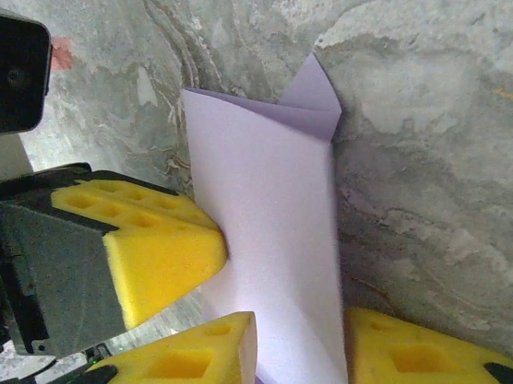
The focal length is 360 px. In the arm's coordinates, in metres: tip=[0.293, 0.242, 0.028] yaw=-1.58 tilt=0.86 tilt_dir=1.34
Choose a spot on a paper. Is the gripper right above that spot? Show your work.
Paper: at (261, 157)
Going straight down, the gripper lands at: (319, 315)
Error right in the picture ≈ -0.023 m
Error up in the picture ≈ 0.041 m
Picture right, in the arm's axes = (cos(yaw), sin(yaw)) = (cos(-1.58), sin(-1.58)) = (-0.009, -1.000)
Picture up, in the arm's axes = (-sin(yaw), cos(yaw)) = (1.000, -0.009)
Move = error right × picture right + error up × picture up = -0.023 × (-0.009, -1.000) + 0.041 × (1.000, -0.009) = (0.041, 0.023) m
New position = tip + move = (0.293, 0.242) + (0.041, 0.023) = (0.334, 0.265) m
Distance to move = √(0.041² + 0.023²) = 0.047 m
Lined up (within 0.02 m)? 0.047 ≥ 0.02, so no
